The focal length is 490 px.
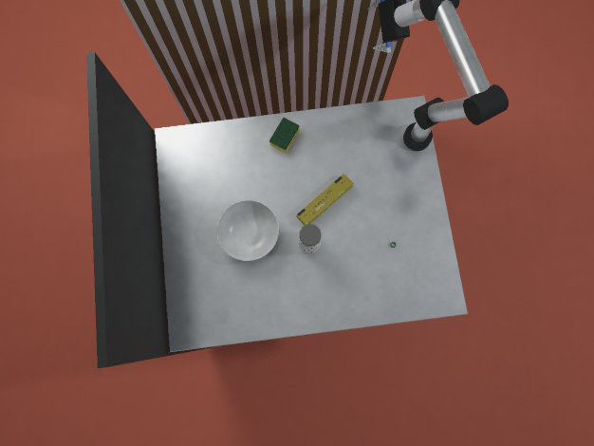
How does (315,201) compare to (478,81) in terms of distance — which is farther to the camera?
(315,201)

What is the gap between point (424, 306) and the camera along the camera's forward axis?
1.44 m

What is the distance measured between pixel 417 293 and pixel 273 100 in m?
1.10

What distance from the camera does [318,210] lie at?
147.6cm

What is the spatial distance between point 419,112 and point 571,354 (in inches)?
58.86

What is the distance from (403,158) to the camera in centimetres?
154.1

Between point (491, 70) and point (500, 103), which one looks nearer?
point (500, 103)

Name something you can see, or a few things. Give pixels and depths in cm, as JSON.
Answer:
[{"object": "sponge", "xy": [285, 135], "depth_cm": 152.4}, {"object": "bowl", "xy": [248, 230], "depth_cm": 149.5}, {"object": "box", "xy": [324, 200], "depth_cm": 148.2}, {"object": "jar", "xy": [309, 238], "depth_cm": 136.2}]

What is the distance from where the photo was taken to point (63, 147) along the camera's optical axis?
2418 millimetres

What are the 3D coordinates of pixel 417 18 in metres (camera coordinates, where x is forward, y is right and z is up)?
(1.275, 0.311, 0.530)

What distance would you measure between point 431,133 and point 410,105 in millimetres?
126

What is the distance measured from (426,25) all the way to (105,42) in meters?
1.66

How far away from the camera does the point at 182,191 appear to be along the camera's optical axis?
1.53m

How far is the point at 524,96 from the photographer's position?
2443 mm

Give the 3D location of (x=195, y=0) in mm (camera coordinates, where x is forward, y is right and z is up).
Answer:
(1444, -297, 654)

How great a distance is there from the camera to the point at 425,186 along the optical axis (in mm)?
1521

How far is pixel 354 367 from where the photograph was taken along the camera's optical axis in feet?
7.14
